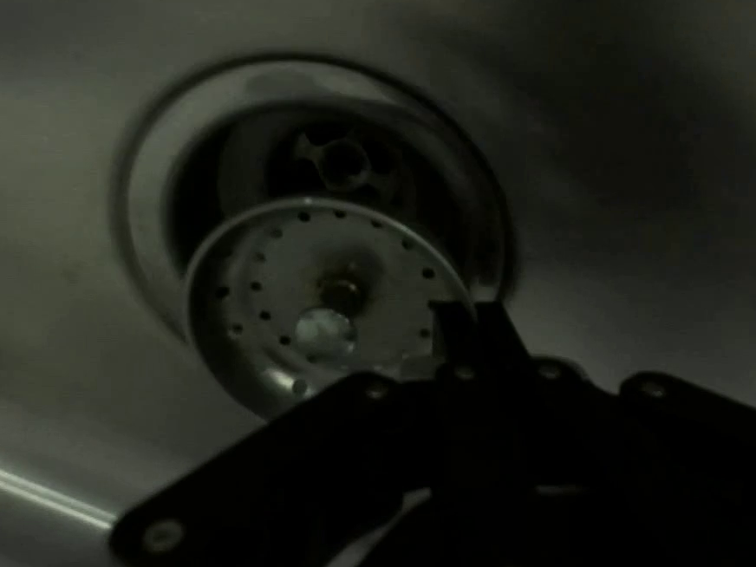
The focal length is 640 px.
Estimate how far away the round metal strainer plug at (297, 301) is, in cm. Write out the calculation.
True size ≈ 7.7 cm
Opposite edges: (186, 332), (448, 260)
Apparent size = √((448 − 186)² + (332 − 260)²) = 272 px
Distance = focal length × true size ÷ apparent size = 640 × 7.7 ÷ 272 = 18.1 cm
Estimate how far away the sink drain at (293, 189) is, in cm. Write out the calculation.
True size ≈ 10.7 cm
Opposite edges: (122, 207), (484, 169)
Apparent size = √((484 − 122)² + (207 − 169)²) = 364 px
Distance = focal length × true size ÷ apparent size = 640 × 10.7 ÷ 364 = 18.8 cm
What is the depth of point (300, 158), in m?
0.17
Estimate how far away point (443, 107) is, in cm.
15.8
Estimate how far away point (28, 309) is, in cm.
21.7
